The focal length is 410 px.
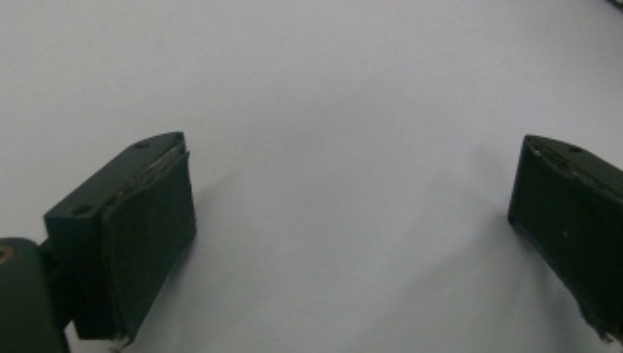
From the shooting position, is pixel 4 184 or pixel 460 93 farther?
pixel 460 93

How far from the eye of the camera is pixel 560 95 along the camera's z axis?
120 mm

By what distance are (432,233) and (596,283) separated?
0.038 m

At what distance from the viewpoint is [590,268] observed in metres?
0.071

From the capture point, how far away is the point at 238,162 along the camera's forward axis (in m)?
0.114

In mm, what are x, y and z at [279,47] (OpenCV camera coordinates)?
(-11, -45, 139)

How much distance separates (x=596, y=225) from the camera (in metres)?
0.069

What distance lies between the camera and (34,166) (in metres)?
0.105

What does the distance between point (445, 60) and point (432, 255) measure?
7.1 centimetres

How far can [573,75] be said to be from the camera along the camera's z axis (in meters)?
0.126

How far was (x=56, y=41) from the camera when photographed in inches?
5.34

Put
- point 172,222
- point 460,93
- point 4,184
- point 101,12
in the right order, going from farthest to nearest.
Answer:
point 101,12
point 460,93
point 4,184
point 172,222

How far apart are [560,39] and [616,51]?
2.0 centimetres

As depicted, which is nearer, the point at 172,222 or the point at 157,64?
the point at 172,222

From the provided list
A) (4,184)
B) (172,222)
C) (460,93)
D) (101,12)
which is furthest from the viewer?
(101,12)

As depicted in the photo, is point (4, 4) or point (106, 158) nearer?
point (106, 158)

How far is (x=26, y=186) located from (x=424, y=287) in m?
0.100

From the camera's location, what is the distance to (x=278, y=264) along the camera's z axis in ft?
0.321

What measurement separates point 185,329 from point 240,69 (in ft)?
0.267

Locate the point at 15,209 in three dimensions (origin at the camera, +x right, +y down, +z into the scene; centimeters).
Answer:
(-7.0, 0.8, 9.8)

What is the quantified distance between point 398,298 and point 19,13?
0.527 ft

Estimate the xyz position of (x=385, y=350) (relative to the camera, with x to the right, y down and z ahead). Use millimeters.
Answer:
(16, 38, 87)

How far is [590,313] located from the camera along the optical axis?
7.2cm
